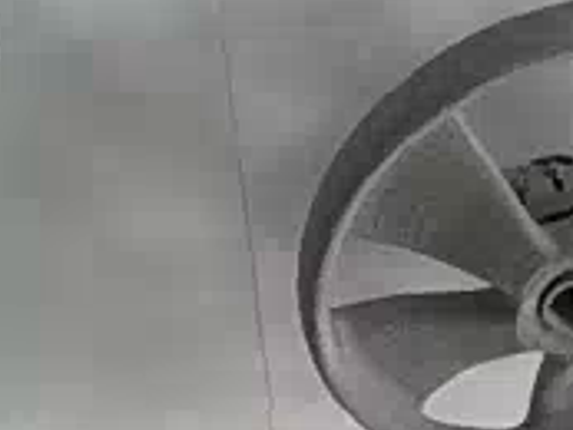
* **the spot at 150,296 distance to camera:** 21.3 inches
* **sensor-to-small dark fitting located at 551,186 distance:** 15.7 inches
* **the spot at 346,8 depth value:** 16.0 inches
